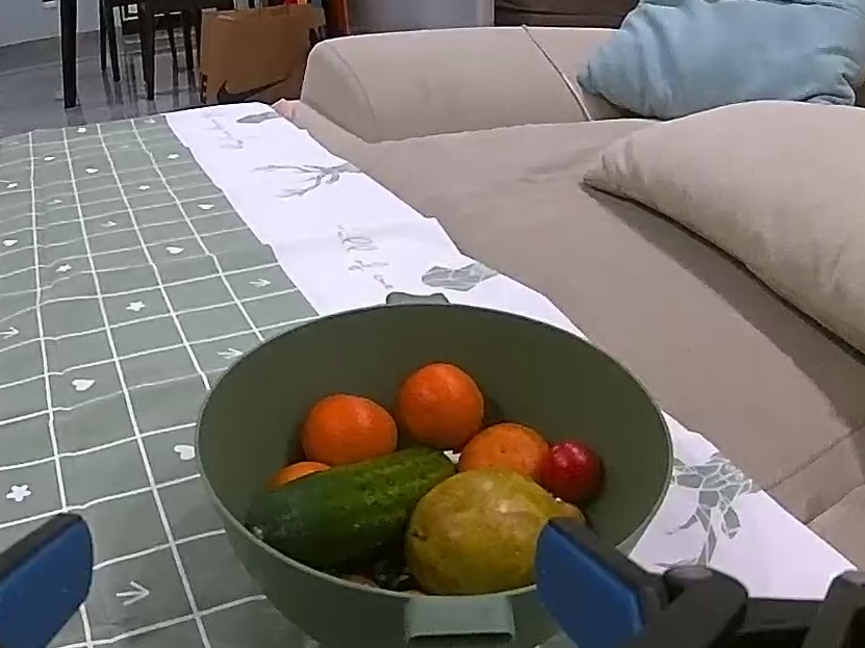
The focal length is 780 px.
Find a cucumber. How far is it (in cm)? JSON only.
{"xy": [350, 509], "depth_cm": 29.0}
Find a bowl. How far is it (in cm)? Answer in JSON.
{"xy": [631, 410], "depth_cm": 32.2}
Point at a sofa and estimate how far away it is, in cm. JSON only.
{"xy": [537, 160], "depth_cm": 80.6}
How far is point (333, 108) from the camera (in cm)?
110.9
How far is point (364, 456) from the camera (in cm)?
35.5
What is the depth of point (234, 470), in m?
0.329
